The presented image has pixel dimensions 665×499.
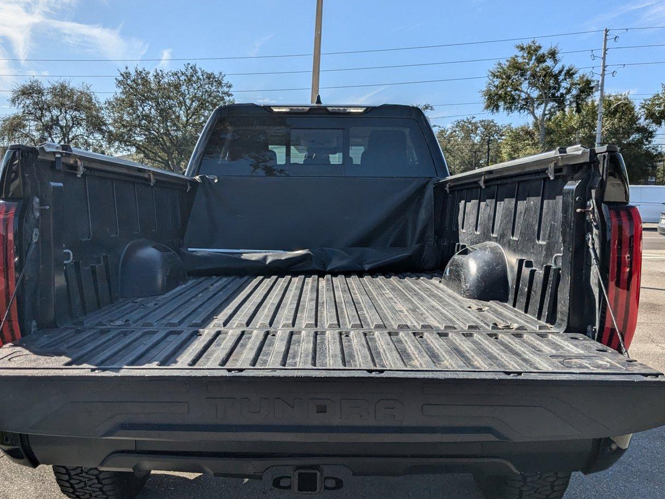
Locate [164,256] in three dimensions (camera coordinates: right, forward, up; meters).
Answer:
(-1.08, 3.72, -0.05)

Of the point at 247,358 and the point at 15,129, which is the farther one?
the point at 15,129

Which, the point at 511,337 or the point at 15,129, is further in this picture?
the point at 15,129

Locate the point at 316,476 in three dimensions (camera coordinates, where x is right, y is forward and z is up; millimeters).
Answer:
(-60, 2116, -829)

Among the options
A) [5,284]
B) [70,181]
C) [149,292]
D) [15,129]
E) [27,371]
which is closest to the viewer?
[27,371]

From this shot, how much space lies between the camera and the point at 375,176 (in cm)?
500

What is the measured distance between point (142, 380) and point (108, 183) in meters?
1.71

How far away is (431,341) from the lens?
2484mm

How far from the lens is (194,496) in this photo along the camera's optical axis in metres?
3.12

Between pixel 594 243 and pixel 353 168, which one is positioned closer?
pixel 594 243

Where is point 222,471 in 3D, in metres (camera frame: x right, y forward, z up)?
(-0.41, 2.12, -0.82)

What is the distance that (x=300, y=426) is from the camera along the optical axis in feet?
6.43

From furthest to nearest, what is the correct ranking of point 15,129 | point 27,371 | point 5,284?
point 15,129 → point 5,284 → point 27,371

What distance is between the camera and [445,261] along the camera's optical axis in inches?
180

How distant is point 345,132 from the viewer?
5.07 meters

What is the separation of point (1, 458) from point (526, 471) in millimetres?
3105

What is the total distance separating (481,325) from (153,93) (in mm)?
31545

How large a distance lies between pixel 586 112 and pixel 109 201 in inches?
1790

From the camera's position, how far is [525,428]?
197cm

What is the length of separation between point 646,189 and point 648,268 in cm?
1696

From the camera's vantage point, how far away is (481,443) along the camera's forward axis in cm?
208

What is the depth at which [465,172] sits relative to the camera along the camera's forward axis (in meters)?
4.06

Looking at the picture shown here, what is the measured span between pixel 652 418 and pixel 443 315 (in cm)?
111
